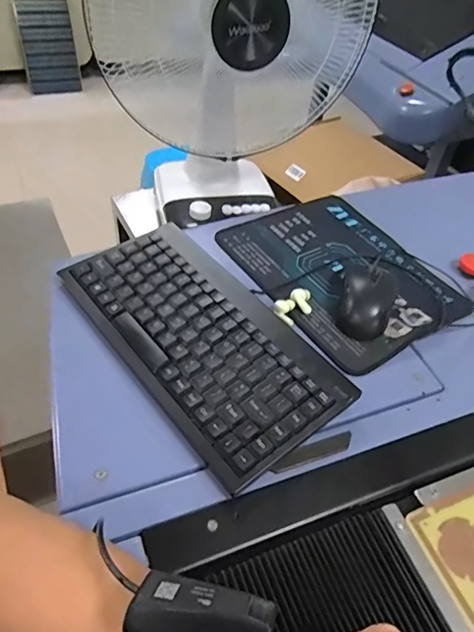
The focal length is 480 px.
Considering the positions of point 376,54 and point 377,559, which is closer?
point 377,559

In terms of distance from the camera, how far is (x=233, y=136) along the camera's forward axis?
3.264ft

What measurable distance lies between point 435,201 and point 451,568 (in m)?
0.53

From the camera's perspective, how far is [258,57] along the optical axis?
0.77 m

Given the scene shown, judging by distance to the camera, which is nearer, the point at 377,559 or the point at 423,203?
the point at 377,559

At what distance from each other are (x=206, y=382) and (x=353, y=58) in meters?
0.74

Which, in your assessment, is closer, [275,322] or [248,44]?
[275,322]

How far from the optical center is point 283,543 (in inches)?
13.66

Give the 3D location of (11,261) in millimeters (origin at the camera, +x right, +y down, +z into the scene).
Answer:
(-477, -116, 1004)

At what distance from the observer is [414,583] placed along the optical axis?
1.115 ft

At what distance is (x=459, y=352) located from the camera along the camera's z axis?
0.50 metres

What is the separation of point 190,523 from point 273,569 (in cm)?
6.8

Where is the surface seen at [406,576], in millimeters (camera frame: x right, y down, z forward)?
(122, 187, 342)

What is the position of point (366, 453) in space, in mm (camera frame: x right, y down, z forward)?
(111, 118, 407)

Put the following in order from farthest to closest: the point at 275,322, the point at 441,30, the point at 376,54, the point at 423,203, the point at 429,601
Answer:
the point at 441,30
the point at 376,54
the point at 423,203
the point at 275,322
the point at 429,601

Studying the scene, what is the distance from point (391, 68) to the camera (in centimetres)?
138.2

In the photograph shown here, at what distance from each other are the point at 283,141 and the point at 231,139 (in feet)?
0.36

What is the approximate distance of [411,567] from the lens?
0.35m

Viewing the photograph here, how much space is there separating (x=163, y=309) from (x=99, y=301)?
6.5 cm

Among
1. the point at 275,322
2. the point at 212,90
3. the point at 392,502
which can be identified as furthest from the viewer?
the point at 212,90

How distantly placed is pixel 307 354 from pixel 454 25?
5.088 feet

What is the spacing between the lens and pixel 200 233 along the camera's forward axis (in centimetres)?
59.8

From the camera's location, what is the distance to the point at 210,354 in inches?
17.14
